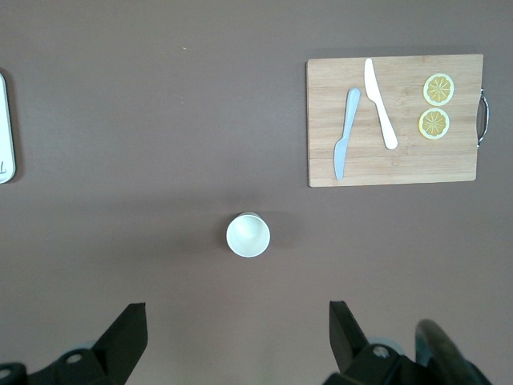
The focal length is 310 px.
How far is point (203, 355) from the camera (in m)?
0.66
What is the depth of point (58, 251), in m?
0.62
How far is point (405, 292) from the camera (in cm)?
65.2
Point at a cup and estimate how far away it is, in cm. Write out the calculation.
Position in the image: (248, 234)
Edge pixels: (233, 251), (263, 220)
Span in the image = sqrt((263 - 233)^2 + (251 - 220)^2) = 43 px
Real span: about 8.0 cm
Depth = focal length * real span / span in the image = 310 * 8.0 / 43 = 57.7 cm
